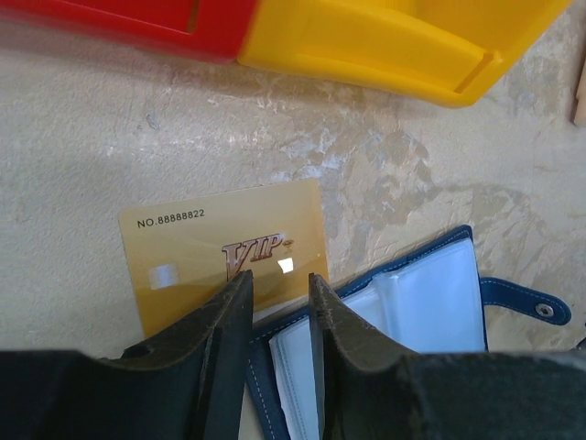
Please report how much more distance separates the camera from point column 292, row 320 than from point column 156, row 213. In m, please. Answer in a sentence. It's 0.03 m deeper.
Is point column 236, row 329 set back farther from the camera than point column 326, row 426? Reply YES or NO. YES
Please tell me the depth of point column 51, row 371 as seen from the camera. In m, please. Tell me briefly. Around 0.03 m.
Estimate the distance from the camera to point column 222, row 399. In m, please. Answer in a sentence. Its depth is about 0.09 m.
